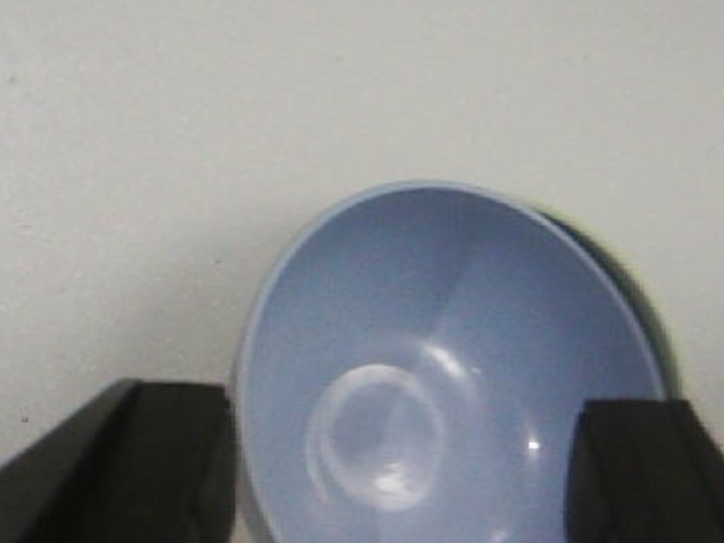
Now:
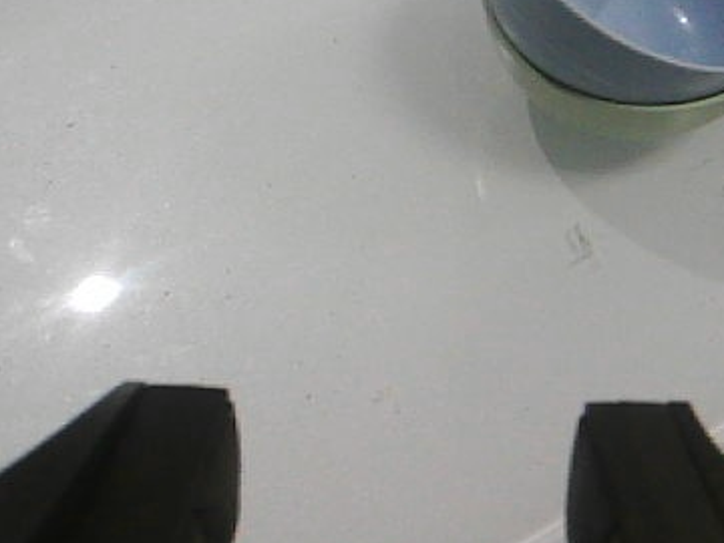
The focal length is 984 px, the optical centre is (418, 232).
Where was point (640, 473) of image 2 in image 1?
on the gripper
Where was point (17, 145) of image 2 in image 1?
out of view
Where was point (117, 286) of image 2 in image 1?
out of view
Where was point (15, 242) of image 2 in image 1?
out of view
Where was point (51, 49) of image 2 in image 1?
out of view
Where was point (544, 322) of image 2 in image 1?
out of view
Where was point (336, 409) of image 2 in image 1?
out of view
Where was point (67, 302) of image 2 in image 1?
out of view
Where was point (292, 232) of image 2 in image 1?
out of view
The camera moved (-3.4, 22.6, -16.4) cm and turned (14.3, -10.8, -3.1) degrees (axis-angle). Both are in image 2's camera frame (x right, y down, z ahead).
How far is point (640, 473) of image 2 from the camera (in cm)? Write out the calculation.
Match in image 1: it moves with the camera, so can't triangulate
Estimated depth ≈ 9.9 cm
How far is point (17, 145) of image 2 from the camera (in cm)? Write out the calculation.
Match in image 1: out of view, so can't triangulate
Estimated depth ≈ 45.0 cm
